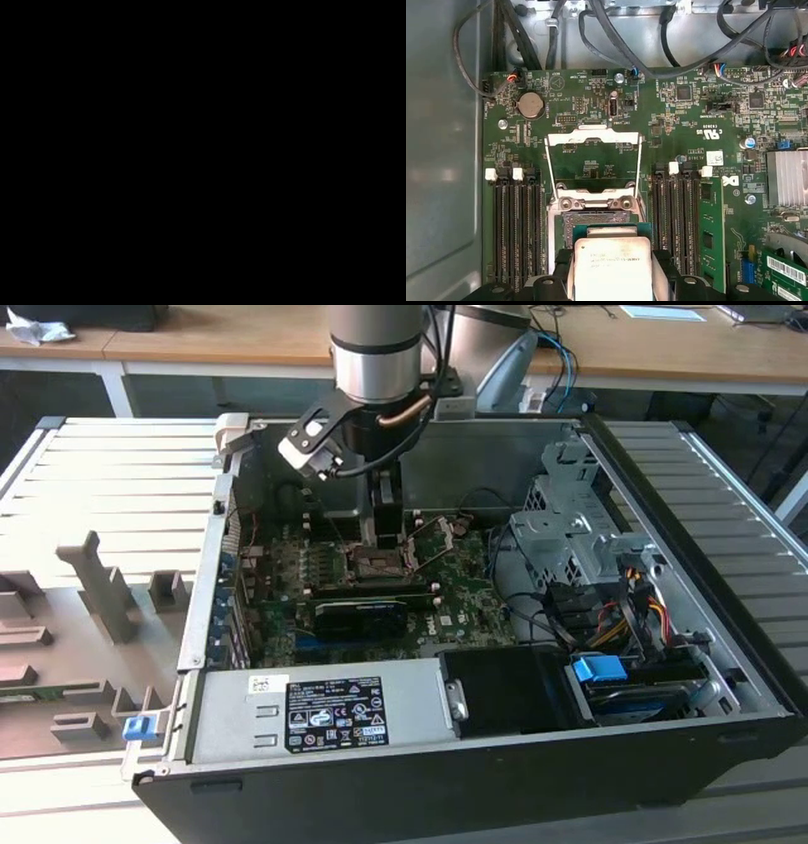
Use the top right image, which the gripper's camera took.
distance from the finned heatsink at x=794, y=178 to the coin battery at x=530, y=106 = 20.8 cm.
spatial distance the cpu cover at x=593, y=137 to pixel x=746, y=69 = 13.7 cm.
the coin battery at x=530, y=106-pixel x=422, y=263 closer to camera = Pixel x=422, y=263.
depth to the cpu cover at x=593, y=137 = 22.1 cm.
lens-to-finned heatsink at x=794, y=178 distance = 21.1 cm.
depth reading for pixel x=696, y=186 = 21.2 cm.
pixel x=773, y=26 depth from viewpoint = 23.7 cm.
measured depth of pixel x=413, y=123 = 14.1 cm.
